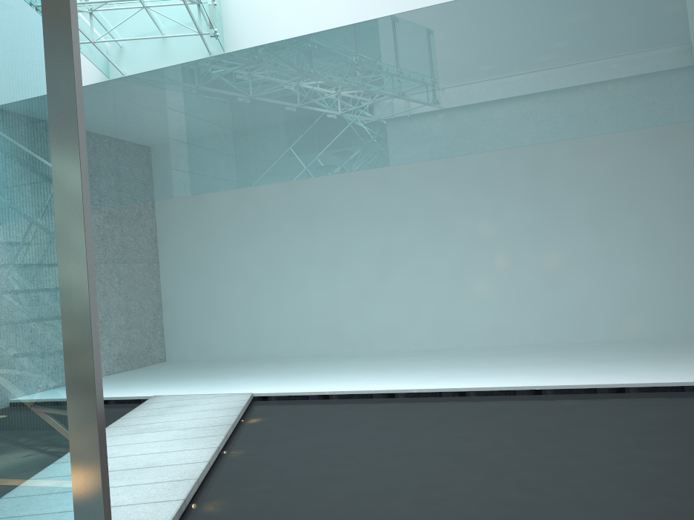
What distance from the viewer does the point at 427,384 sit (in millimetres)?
4710

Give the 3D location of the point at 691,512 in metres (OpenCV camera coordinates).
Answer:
(1.12, 0.82, 2.16)

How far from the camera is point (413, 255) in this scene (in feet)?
22.8

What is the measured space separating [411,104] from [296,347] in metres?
3.65

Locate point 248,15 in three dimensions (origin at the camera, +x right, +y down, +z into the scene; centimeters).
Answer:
(-77, -189, 504)

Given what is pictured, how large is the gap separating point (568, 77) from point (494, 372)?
86.7 inches

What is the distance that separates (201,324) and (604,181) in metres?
4.74

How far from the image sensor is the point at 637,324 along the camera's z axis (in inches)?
244

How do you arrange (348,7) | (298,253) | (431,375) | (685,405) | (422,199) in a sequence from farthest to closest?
(298,253)
(422,199)
(431,375)
(348,7)
(685,405)

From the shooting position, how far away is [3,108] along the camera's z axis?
184 centimetres

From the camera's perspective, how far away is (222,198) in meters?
7.75

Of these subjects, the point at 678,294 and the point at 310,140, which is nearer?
the point at 310,140

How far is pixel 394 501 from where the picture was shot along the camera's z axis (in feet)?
8.27

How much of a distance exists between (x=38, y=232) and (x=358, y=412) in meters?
2.84

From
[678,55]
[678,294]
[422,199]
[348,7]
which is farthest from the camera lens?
[422,199]

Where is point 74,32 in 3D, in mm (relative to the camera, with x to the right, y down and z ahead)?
(-733, -612, 1753)

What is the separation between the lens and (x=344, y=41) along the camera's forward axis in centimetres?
476

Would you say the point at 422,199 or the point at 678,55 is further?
the point at 422,199

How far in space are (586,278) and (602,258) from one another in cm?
24

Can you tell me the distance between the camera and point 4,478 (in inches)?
72.1

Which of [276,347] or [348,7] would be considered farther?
[276,347]

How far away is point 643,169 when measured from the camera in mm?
6170

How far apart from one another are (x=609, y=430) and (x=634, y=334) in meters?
3.25
